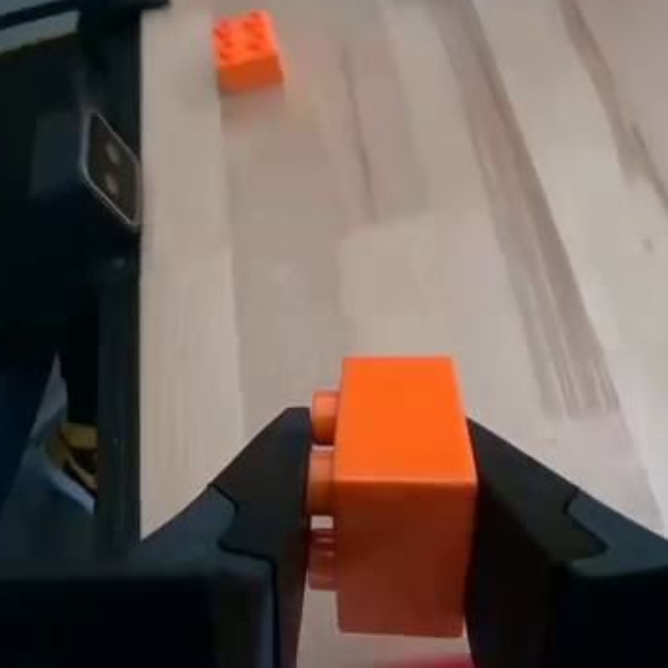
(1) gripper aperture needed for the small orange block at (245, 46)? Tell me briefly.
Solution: Side to side, the width of the small orange block at (245, 46) is about 32 mm.
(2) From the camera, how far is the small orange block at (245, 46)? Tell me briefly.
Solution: The small orange block at (245, 46) sits 312 mm from the camera.
